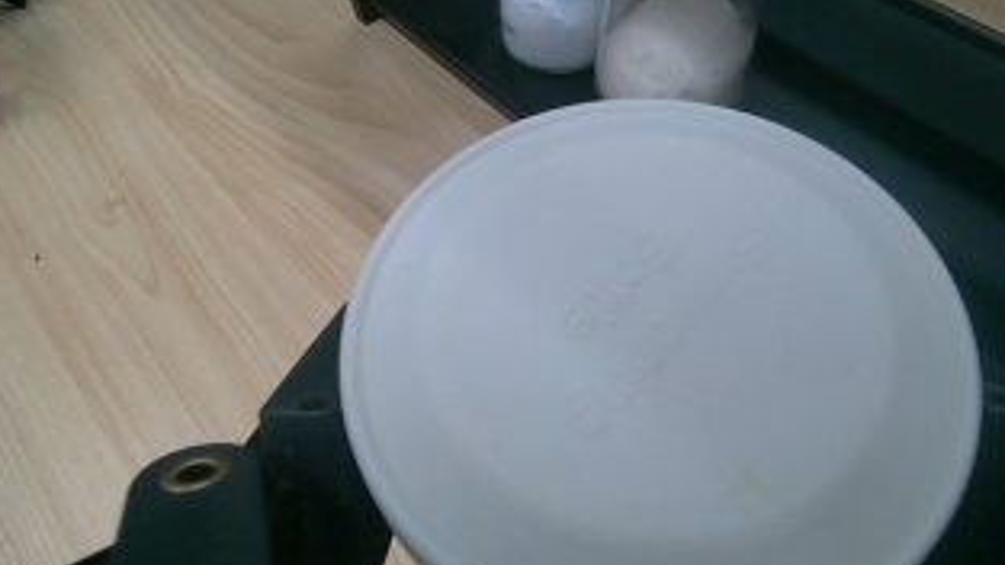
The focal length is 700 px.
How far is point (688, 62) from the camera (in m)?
0.267
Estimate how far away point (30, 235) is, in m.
0.308
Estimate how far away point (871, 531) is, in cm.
6.2
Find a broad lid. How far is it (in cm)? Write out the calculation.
Pixel: (659, 377)
Edges: (341, 382), (980, 382)
Apparent size = 980 − 341 = 639 px
Real size ≈ 6.4 cm
Depth = focal length × real size / apparent size = 700 × 6.4 / 639 = 7.0 cm
